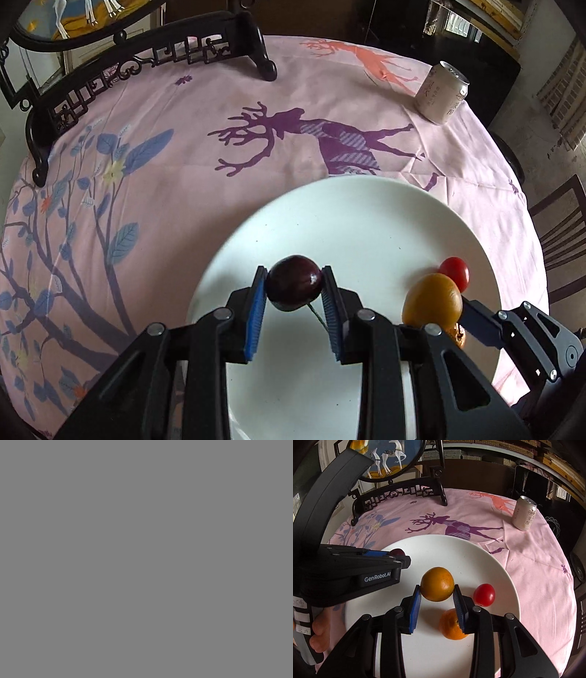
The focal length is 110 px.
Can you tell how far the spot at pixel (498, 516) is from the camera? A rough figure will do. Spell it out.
twenty-nine centimetres

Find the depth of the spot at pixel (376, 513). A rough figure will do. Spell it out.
thirty-six centimetres

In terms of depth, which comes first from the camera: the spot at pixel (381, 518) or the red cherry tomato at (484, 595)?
the red cherry tomato at (484, 595)

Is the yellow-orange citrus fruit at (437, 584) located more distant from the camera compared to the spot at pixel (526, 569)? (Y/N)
N

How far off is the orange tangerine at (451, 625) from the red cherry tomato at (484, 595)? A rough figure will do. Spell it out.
six centimetres

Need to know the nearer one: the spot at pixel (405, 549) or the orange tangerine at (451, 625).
the orange tangerine at (451, 625)

